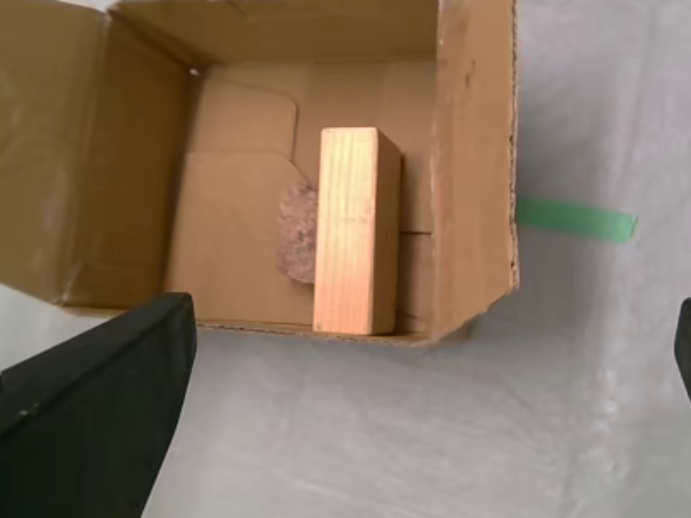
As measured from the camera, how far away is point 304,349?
0.447 meters

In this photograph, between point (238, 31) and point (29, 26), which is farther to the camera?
point (238, 31)

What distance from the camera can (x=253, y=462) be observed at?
0.448 meters

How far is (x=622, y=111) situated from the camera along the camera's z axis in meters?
0.399

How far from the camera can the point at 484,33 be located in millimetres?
282

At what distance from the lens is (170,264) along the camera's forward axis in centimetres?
48.0

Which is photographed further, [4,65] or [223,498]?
[223,498]

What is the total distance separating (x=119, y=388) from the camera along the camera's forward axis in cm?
8.4

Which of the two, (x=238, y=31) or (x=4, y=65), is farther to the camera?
(x=238, y=31)

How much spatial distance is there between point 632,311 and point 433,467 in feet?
0.497

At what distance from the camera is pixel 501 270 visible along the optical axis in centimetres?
25.5

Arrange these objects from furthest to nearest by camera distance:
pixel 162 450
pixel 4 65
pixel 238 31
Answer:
pixel 238 31 > pixel 4 65 > pixel 162 450

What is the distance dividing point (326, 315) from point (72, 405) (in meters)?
0.305

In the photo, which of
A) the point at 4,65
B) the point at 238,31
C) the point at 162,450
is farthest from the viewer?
the point at 238,31

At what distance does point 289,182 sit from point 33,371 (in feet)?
1.267

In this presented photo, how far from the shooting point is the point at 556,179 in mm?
407

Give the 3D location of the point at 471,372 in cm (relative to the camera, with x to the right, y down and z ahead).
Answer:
(7.8, 6.9, 40.9)

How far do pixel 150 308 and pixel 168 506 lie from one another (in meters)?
0.407

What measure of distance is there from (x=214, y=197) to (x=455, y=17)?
23.1cm

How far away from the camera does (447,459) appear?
0.407 m

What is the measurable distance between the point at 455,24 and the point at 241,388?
27.6cm

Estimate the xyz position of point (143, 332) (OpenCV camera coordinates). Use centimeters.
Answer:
(-2.7, 1.0, 9.1)

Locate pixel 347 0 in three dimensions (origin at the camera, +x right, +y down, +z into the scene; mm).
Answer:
(1, -150, 374)
